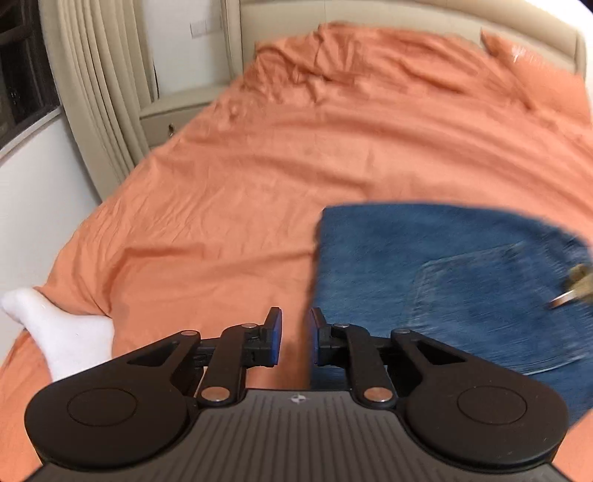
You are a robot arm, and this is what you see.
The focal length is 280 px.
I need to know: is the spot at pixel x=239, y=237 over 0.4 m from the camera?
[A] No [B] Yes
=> A
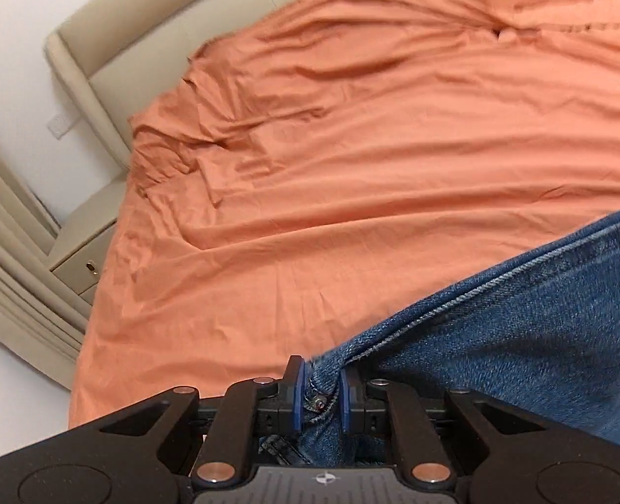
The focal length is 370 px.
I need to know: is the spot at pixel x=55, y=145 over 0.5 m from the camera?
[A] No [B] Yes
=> B
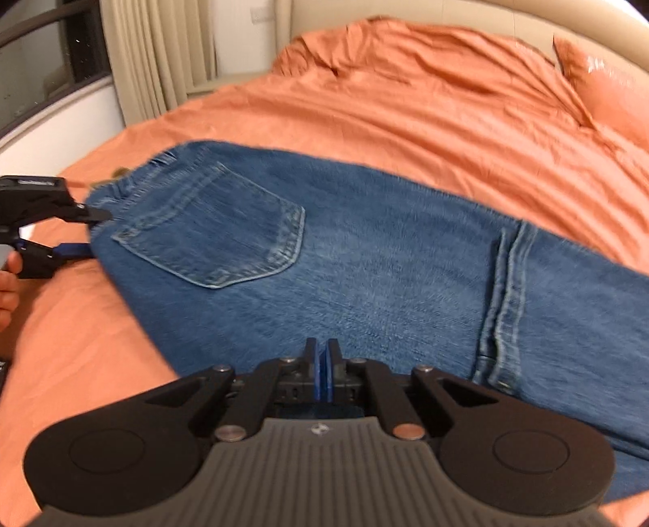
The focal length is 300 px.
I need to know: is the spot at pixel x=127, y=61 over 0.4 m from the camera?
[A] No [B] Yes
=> B
